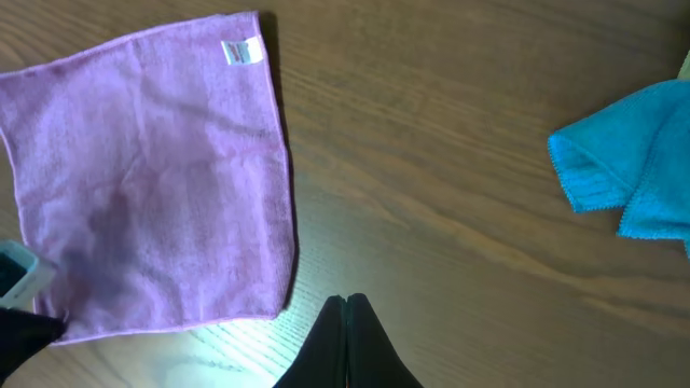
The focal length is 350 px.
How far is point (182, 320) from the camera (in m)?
0.329
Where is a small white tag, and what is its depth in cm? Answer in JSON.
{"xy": [243, 52], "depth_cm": 32.5}
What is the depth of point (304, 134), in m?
0.312
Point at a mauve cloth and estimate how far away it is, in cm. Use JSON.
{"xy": [140, 123], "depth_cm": 34.8}
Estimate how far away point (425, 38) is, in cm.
29.4
